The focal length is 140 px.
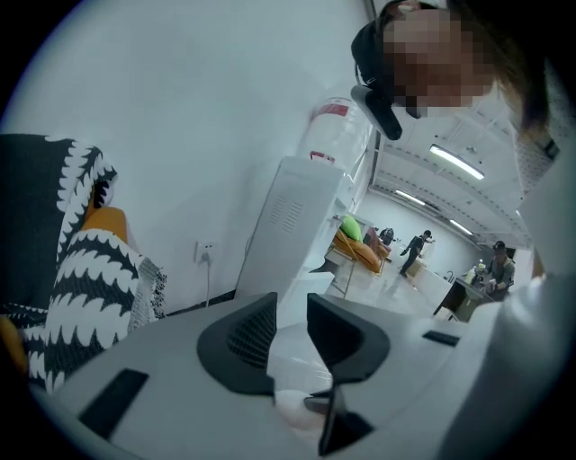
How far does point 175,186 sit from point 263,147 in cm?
31.9

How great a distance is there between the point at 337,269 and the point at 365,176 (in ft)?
11.931

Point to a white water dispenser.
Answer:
[296,207]

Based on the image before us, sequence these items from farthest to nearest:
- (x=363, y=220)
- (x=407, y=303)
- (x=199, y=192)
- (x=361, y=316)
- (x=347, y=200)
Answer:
1. (x=407, y=303)
2. (x=363, y=220)
3. (x=347, y=200)
4. (x=199, y=192)
5. (x=361, y=316)

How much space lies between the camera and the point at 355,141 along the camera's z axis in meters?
0.495

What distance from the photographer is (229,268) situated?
23.16 inches

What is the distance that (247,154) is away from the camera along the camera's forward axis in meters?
0.408

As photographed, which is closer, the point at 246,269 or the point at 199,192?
the point at 199,192

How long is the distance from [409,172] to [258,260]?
485.4 cm

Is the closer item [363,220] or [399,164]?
[363,220]

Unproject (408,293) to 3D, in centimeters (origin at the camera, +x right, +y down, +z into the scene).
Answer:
(238.5, 124.8, 206.1)

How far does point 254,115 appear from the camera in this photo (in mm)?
347

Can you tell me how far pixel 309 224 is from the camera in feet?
1.586

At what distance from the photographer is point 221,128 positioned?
298 millimetres

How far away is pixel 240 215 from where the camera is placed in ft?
1.672

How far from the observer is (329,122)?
46.6cm

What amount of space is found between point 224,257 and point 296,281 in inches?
12.34

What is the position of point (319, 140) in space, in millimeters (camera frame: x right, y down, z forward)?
(126, -386, 505)
